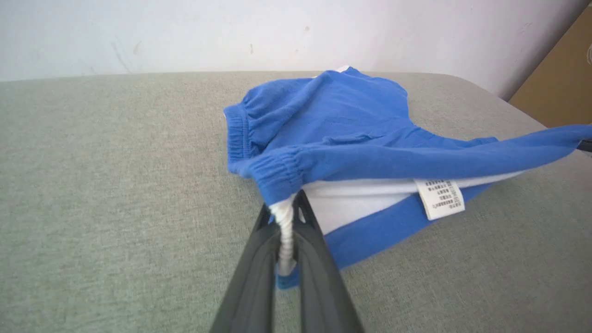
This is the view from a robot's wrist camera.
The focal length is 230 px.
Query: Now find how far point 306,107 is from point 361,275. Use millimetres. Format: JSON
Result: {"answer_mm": 190}
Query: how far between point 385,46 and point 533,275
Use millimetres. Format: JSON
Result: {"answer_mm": 571}
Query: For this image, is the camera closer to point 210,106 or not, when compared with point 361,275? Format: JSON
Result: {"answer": false}
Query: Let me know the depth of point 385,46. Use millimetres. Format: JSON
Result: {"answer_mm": 592}
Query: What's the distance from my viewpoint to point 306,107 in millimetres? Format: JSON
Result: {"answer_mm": 278}
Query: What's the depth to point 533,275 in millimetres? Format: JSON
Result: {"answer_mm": 185}
